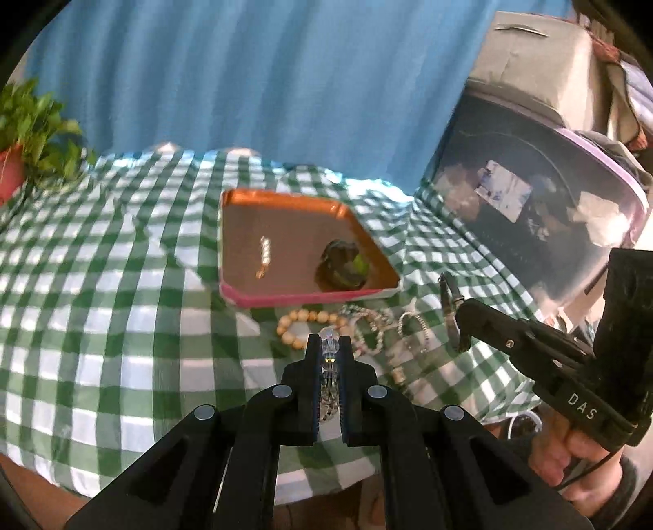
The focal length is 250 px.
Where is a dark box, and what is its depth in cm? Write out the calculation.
Position in the image: (343, 264)
Edge pixels: (320, 260), (369, 271)
Size in pixels = sqrt((369 - 320)^2 + (271 - 260)^2) = 50 px
Actual size ≈ 6.7 cm
Depth = focal length * actual size / size in pixels = 250 * 6.7 / 50 = 33.5 cm
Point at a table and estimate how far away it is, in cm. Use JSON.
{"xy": [122, 285], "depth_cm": 21.6}
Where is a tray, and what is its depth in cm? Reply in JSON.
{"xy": [310, 297], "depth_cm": 28.7}
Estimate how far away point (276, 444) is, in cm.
6.3
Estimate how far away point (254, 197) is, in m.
0.43
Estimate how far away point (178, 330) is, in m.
0.21
